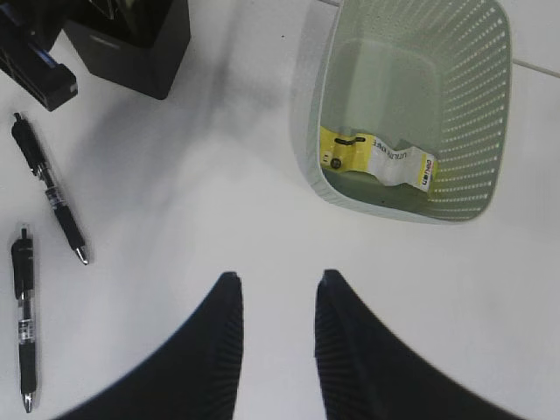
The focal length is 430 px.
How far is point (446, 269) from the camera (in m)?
0.422
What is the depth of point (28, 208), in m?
0.374
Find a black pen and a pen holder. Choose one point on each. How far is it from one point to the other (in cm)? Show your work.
Black pen: pixel (22, 131), depth: about 37.6 cm
Pen holder: pixel (141, 66), depth: about 34.2 cm
Gap in the image plane: about 12.3 cm
Depth gap = 37.6 - 34.2 = 3.4 cm
Distance = sqrt(gap in the image plane^2 + depth gap^2) = sqrt(12.3^2 + 3.4^2) = 12.8 cm
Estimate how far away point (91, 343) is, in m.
0.365
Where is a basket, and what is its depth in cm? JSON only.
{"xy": [415, 73], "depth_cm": 45.3}
